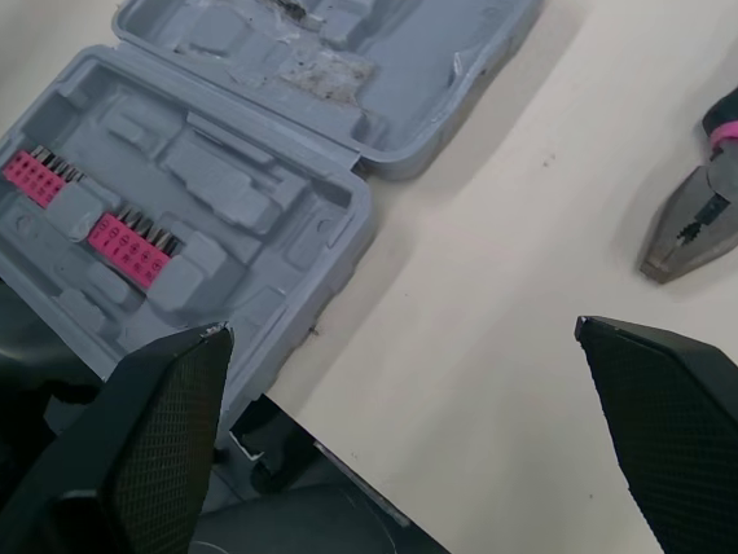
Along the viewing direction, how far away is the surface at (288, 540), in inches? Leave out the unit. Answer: 11.0
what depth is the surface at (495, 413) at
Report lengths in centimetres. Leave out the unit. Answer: 17.5
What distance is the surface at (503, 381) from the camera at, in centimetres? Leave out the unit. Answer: 17.8
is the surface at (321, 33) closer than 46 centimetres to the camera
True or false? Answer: true
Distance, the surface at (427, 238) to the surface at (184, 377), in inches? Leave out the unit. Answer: 5.6
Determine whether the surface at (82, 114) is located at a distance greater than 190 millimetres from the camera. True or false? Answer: true
